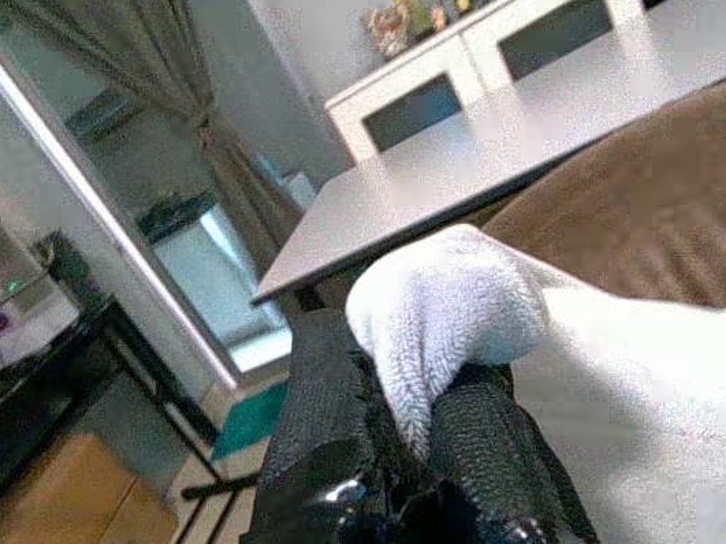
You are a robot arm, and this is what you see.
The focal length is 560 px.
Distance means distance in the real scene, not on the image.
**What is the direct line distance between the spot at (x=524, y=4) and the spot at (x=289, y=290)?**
85.1 centimetres

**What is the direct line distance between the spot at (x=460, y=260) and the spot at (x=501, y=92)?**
126.3 centimetres

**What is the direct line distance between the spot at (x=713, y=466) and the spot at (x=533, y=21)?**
133.3 centimetres

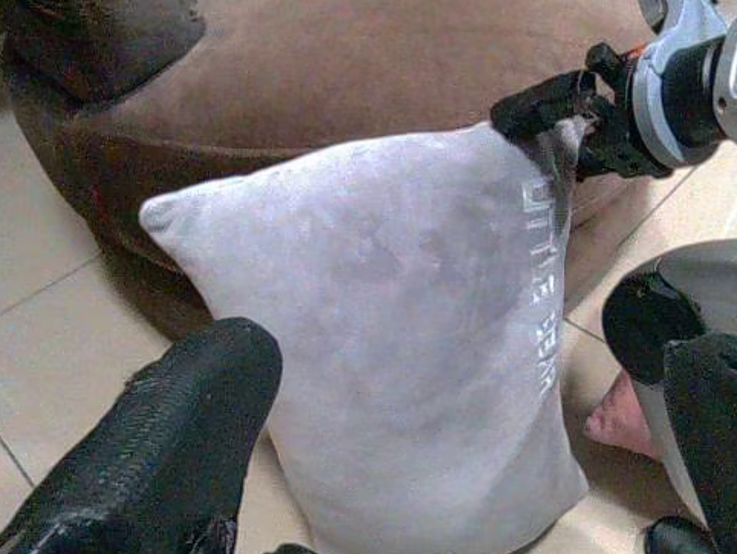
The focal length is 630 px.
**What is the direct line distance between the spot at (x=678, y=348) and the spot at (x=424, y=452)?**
34.1 centimetres

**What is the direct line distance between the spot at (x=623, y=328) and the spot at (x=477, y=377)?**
14.2 centimetres

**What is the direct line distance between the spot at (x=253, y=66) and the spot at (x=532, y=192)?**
24.3 centimetres

